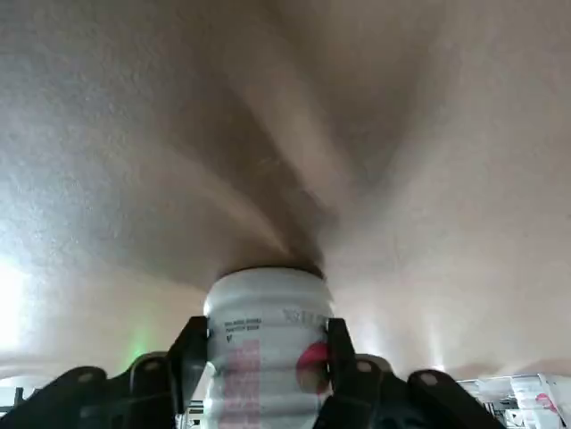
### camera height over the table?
It's 60mm up.

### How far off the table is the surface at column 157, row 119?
It's 0mm up.

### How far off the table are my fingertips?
The tips are 25mm up.

